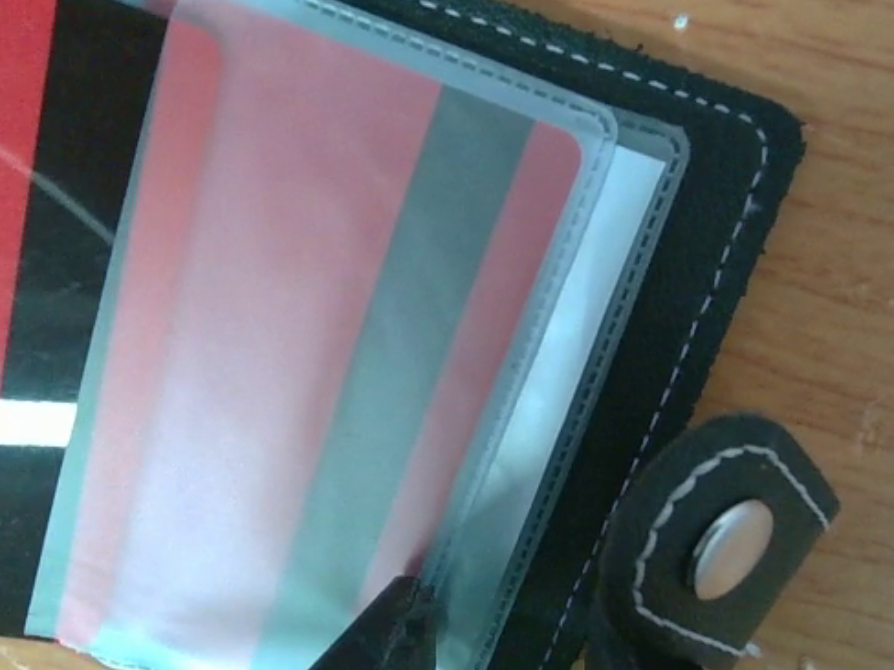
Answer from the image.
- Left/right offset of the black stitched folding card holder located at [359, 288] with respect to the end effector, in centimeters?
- 2 centimeters to the left
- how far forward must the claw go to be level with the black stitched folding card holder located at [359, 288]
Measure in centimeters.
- 1 centimeter
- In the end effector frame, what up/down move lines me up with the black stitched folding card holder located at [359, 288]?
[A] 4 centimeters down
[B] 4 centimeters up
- B
